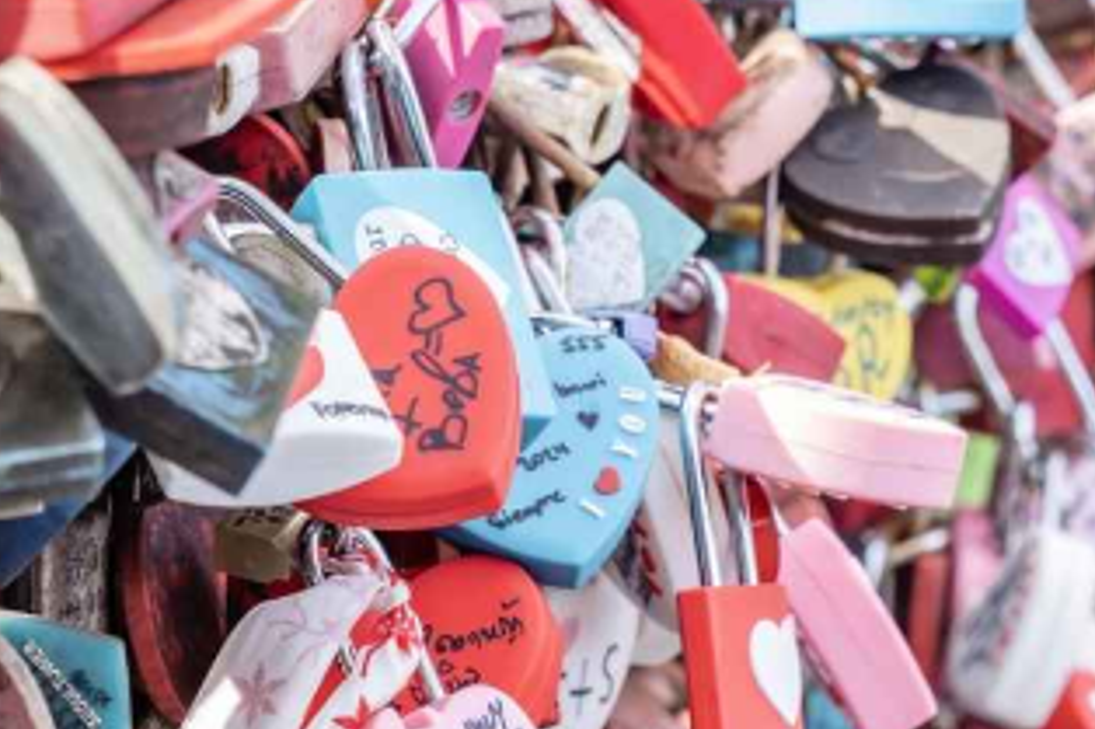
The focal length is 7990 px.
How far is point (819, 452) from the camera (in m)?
1.237
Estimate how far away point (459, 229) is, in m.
1.183
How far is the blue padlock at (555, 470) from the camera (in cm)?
121.3
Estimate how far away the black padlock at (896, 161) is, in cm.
135.7
